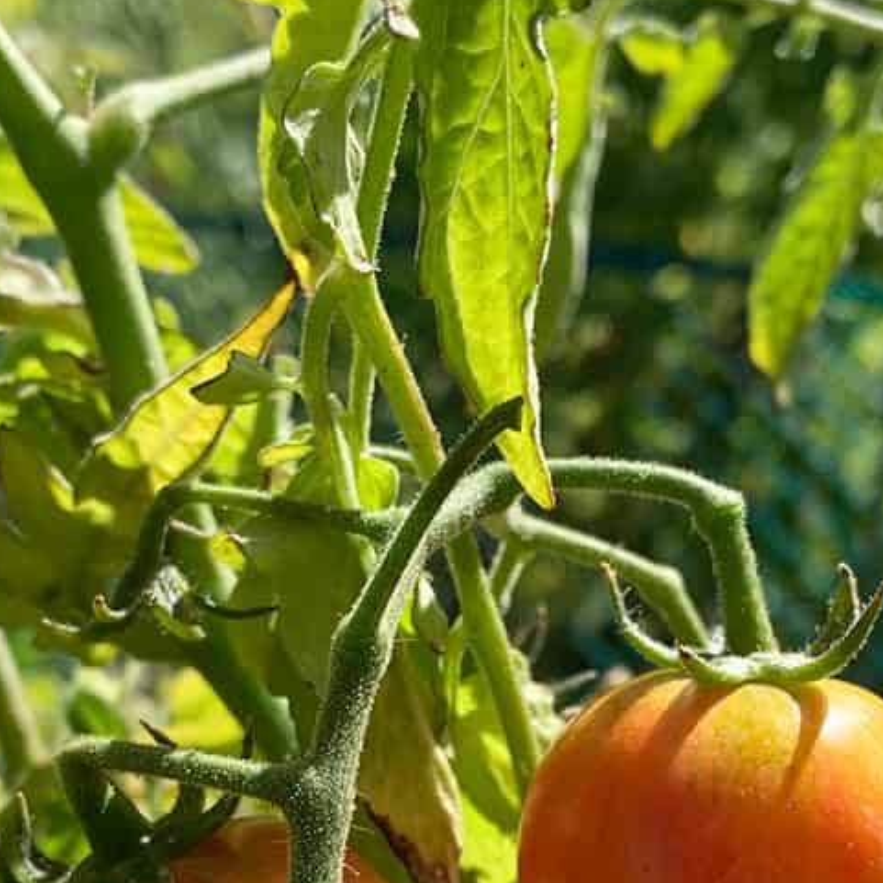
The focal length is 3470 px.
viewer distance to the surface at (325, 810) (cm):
39.2
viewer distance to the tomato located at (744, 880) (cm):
42.8
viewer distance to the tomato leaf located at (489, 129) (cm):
38.0
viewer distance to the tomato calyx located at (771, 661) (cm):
43.9
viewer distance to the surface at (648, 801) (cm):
42.6
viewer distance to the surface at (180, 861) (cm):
47.1
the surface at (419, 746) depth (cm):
45.3
